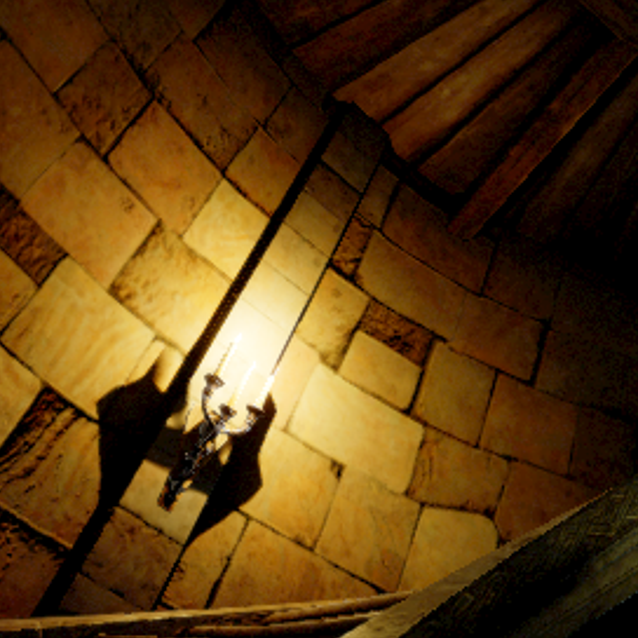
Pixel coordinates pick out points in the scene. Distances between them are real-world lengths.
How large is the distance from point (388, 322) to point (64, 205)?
2.64 meters

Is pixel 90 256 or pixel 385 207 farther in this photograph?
pixel 385 207

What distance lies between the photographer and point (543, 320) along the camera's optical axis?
255 inches

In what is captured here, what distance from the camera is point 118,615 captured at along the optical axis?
4222 mm

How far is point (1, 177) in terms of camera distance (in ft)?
14.0

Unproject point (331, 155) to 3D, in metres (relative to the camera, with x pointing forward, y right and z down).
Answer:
(6.09, 0.12, -1.37)

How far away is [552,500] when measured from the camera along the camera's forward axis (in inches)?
224

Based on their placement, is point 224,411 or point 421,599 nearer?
point 421,599

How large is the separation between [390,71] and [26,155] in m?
2.98

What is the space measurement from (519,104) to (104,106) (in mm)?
3149

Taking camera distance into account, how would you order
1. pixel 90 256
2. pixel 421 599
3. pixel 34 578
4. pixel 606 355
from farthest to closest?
pixel 606 355, pixel 90 256, pixel 34 578, pixel 421 599

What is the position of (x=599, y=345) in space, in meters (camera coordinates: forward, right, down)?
(6.38, 2.41, 0.21)

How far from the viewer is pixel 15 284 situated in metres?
4.37

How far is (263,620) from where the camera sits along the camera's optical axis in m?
4.50

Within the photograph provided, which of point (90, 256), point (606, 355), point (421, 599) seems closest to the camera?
point (421, 599)

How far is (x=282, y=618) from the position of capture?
4.31 m

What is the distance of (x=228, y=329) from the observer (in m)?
5.17

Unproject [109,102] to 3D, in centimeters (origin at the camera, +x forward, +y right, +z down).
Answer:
(482, -135, -143)

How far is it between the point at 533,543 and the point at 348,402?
9.91 feet

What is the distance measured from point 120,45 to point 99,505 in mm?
2845

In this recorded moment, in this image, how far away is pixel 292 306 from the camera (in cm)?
550

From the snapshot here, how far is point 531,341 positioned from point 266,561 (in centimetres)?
281

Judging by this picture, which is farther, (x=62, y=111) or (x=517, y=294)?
(x=517, y=294)
